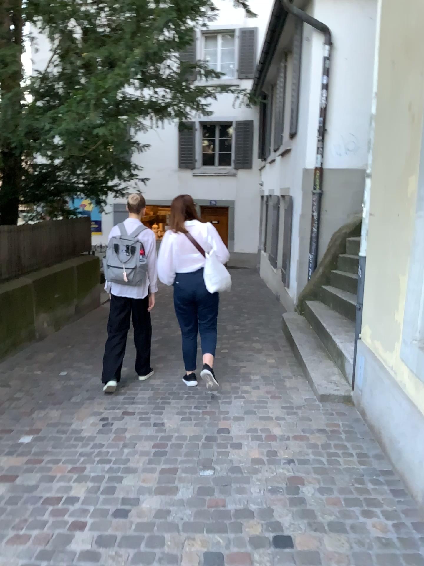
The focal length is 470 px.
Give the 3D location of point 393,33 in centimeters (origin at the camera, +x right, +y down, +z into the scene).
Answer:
(106, -142, 274)

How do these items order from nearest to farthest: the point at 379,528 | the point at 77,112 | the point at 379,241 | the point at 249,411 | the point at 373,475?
the point at 379,528
the point at 373,475
the point at 379,241
the point at 249,411
the point at 77,112

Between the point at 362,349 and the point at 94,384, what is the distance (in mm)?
2376

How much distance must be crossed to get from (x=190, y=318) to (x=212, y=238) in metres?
0.71

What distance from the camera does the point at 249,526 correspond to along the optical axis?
87.5 inches

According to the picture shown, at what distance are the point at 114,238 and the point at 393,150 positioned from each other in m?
2.26

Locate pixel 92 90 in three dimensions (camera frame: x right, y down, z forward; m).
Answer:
(-0.96, -1.51, 3.81)

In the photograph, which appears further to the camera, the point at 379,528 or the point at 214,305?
the point at 214,305

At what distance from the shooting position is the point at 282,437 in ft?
10.1

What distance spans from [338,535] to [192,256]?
232cm

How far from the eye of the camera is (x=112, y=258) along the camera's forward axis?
3969 mm

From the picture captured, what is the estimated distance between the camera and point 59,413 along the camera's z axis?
11.9 feet

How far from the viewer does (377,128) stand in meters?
2.93

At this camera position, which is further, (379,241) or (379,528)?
(379,241)

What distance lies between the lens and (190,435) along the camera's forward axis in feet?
10.4

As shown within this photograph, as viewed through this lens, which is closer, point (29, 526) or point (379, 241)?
point (29, 526)

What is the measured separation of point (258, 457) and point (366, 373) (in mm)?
956

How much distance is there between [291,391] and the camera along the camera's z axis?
392 centimetres

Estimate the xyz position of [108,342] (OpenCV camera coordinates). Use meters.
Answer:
(-0.90, 0.58, 4.12)

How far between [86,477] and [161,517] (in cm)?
60

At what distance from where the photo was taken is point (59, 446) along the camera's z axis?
3074mm

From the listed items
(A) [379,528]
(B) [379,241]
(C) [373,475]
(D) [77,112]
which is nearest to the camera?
(A) [379,528]

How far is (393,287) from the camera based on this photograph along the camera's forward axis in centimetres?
300
